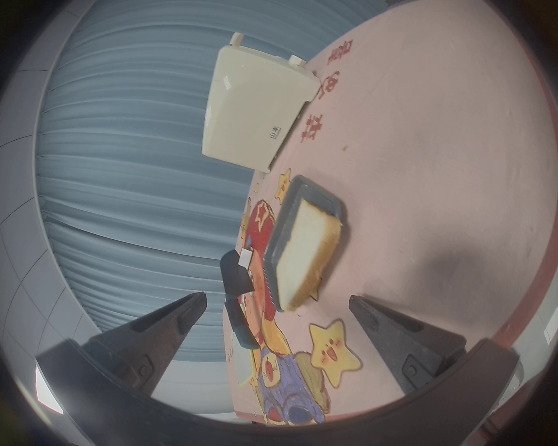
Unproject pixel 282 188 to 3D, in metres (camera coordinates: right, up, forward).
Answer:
(0.006, 0.061, 0.266)

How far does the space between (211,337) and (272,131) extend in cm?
264.3

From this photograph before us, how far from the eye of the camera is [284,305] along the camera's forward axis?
0.440 ft

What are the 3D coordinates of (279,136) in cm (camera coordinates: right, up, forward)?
(0.2, 15.6, 24.9)

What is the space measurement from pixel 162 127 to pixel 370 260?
45.24 inches

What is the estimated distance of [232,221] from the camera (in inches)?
44.28

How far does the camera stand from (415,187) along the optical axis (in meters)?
0.074

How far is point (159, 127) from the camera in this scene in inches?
26.62

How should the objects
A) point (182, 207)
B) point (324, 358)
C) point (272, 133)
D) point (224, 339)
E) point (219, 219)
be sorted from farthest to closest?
point (219, 219) → point (182, 207) → point (224, 339) → point (272, 133) → point (324, 358)

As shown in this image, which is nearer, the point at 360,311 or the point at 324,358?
the point at 360,311

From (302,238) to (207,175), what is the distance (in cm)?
96.2

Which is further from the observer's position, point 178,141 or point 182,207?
point 182,207

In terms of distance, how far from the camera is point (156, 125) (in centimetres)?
66.2

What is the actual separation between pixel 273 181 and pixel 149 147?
968 millimetres

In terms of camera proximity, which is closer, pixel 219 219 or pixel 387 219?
pixel 387 219

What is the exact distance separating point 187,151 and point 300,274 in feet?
3.332

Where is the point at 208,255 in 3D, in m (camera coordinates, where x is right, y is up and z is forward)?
(-0.571, -0.272, 1.146)

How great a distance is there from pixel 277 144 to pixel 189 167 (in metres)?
0.835

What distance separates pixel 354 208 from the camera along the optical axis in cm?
12.0

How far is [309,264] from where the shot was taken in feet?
0.368

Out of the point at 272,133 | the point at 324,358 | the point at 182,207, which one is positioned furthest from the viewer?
the point at 182,207

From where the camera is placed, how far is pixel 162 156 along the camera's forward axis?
759 mm

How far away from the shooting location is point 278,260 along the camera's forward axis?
21.9cm
